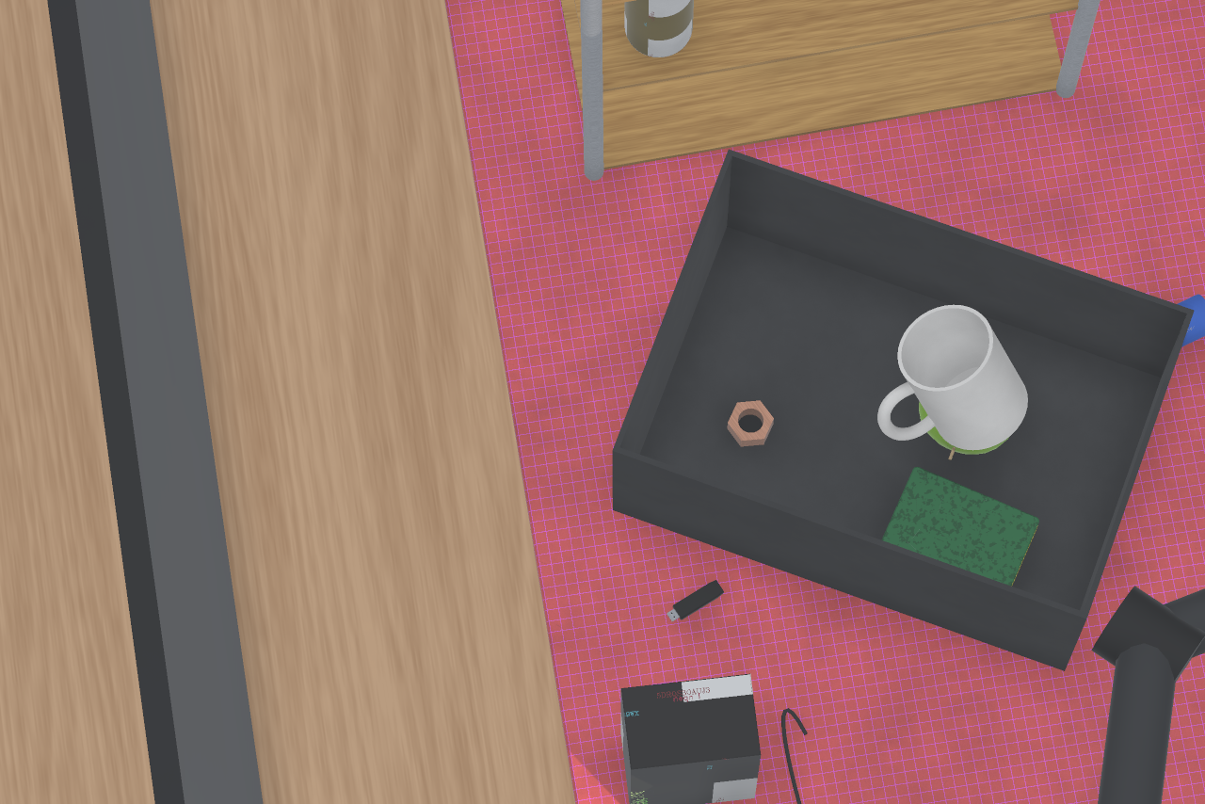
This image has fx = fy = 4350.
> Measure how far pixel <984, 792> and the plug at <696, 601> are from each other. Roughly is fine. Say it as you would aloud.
twenty-seven centimetres
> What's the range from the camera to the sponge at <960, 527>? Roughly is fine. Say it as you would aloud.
three hundred forty-three centimetres
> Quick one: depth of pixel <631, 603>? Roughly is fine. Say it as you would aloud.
three hundred forty-five centimetres
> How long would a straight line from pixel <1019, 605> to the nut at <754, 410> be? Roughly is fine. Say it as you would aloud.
thirty centimetres
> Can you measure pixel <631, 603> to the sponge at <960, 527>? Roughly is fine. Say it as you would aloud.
twenty-seven centimetres
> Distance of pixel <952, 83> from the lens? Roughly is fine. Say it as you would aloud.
three hundred fifty-seven centimetres
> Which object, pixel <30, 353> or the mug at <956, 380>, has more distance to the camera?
pixel <30, 353>
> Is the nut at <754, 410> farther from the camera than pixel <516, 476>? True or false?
false
